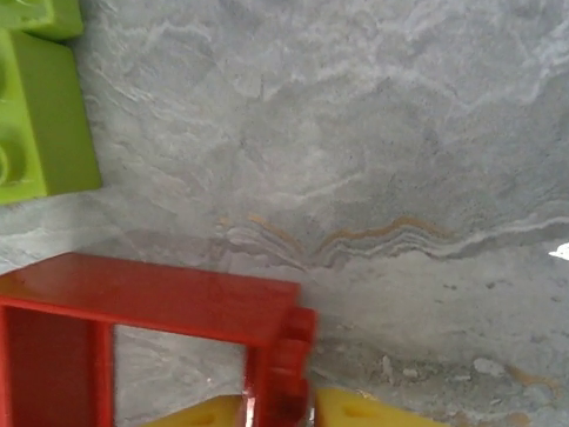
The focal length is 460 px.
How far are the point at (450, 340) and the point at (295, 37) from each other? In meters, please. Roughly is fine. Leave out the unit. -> 0.07
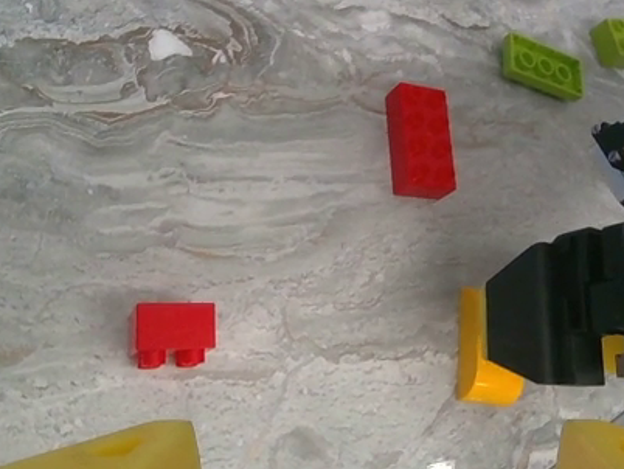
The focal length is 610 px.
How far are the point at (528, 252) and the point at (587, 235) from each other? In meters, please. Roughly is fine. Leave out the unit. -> 0.03
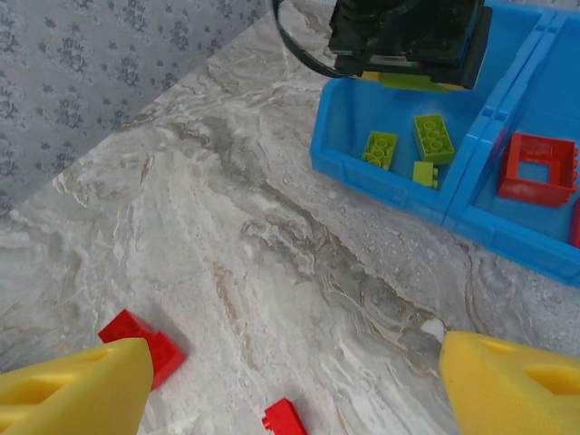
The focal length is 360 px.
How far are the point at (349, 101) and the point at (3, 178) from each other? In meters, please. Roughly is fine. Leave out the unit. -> 0.51
